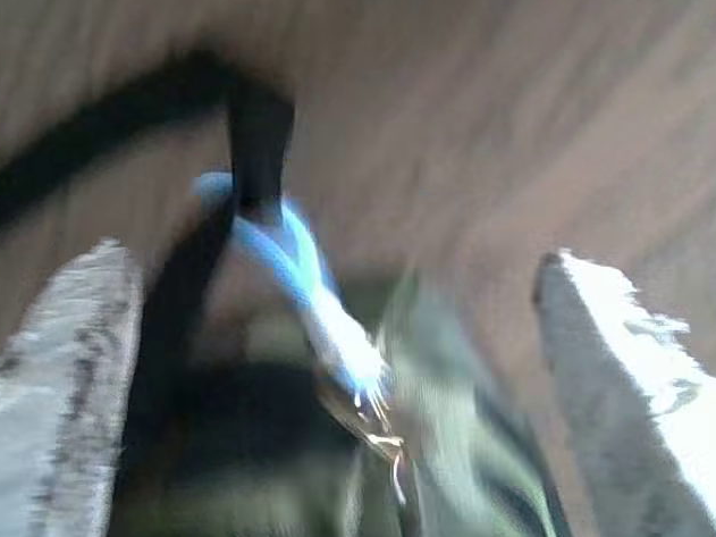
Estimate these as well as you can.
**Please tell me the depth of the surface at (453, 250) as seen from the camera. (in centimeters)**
~28.2 cm.

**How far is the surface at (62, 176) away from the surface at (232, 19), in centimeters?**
~9.4 cm.

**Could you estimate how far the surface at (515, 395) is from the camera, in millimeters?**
~302 mm.

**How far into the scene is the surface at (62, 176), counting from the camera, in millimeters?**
~286 mm.

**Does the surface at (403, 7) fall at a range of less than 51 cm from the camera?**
Yes.

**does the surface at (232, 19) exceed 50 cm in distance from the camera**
No.

